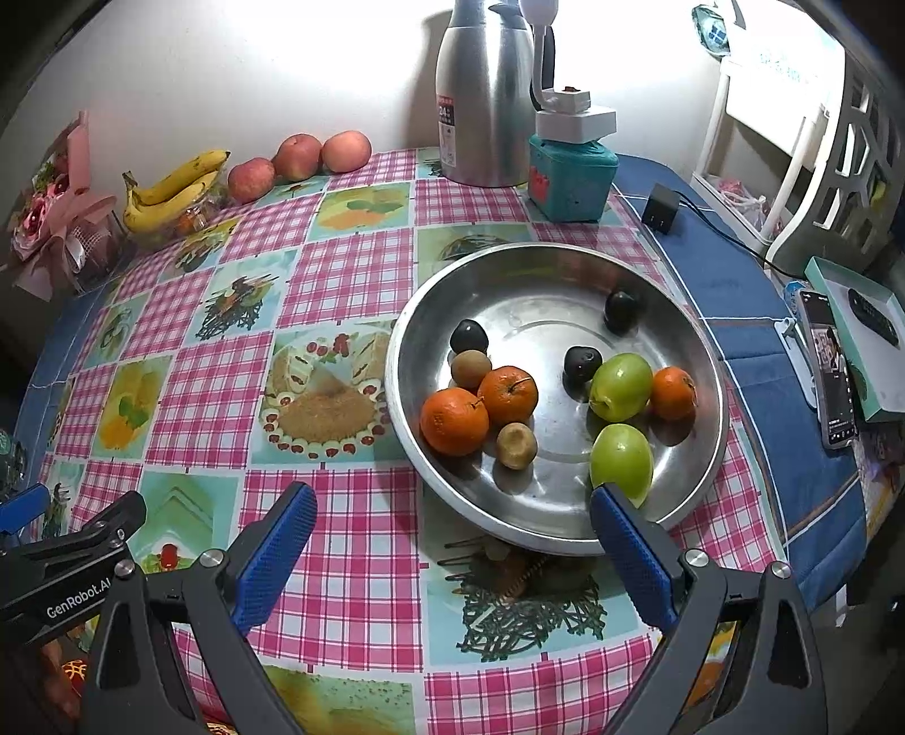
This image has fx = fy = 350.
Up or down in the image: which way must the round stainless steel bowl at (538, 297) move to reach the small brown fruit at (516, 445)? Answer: down
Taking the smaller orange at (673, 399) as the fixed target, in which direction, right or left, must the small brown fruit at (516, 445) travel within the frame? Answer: right
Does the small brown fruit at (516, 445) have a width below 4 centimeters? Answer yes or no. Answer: Yes.
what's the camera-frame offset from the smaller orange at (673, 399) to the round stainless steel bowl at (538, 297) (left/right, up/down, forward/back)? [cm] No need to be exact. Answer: 7 left / 8 up / 8 forward
